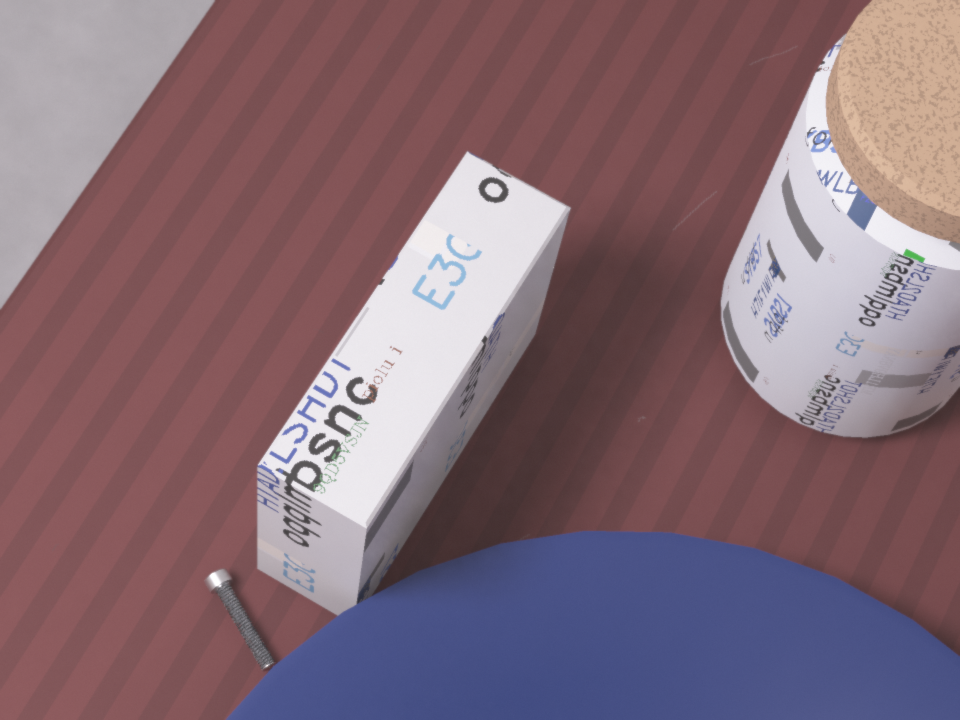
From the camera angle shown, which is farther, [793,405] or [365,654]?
[793,405]

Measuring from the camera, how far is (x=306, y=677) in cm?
51.4

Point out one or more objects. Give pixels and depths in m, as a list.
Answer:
- box (407,386): 0.487 m

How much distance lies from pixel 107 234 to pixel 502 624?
14.8 centimetres

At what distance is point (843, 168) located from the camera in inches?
18.87

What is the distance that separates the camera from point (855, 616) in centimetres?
53.2

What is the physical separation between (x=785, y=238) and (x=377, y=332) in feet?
0.321

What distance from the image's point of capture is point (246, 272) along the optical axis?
0.575 m

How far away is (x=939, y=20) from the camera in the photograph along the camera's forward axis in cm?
47.7

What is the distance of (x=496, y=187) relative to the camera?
20.04 inches

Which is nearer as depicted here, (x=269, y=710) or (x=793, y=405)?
(x=269, y=710)

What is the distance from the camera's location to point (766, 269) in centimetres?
53.0

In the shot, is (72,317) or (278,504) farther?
(72,317)

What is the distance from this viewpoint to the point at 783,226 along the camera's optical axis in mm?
512

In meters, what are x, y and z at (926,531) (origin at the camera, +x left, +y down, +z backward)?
(-0.113, 0.043, -0.564)

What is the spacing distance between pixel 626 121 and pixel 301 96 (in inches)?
3.47

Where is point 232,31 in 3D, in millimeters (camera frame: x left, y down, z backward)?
(67, -89, -603)

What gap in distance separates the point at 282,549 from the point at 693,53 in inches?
7.54
